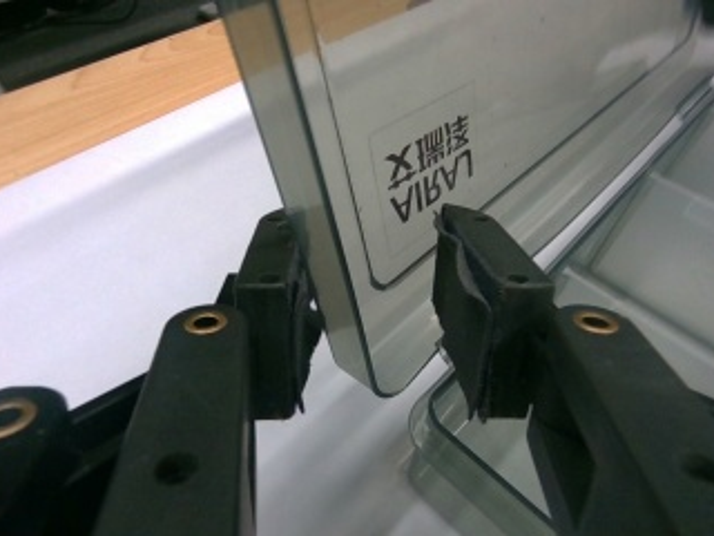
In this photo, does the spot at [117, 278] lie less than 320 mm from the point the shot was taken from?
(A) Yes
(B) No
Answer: (A)
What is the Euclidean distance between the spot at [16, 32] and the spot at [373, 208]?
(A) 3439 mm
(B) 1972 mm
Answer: (B)
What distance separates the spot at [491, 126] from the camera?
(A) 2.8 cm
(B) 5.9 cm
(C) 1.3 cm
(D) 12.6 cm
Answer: (D)
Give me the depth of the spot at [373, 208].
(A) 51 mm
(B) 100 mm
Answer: (B)
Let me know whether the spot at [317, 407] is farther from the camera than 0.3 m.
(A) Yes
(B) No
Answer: (B)
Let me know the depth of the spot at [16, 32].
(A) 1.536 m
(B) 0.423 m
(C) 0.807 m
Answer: (A)
